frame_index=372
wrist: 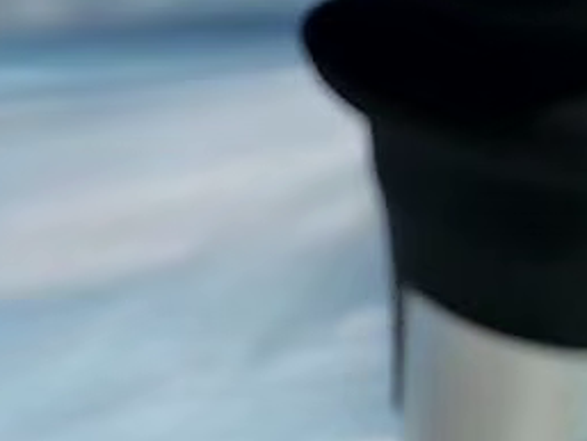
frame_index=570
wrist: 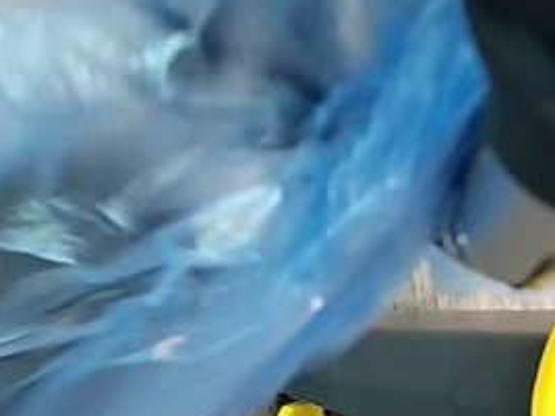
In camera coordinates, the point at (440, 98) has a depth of 11.8 centimetres.
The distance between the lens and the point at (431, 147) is 11.8 centimetres.
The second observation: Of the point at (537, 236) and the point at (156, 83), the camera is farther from the point at (156, 83).
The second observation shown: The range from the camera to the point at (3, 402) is 11.4 centimetres.
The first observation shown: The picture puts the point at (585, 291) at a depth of 9.5 centimetres.
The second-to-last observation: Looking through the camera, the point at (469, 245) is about 9.8 centimetres away.
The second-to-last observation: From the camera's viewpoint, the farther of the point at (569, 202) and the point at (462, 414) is the point at (462, 414).
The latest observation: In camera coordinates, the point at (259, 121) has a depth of 12.3 centimetres.
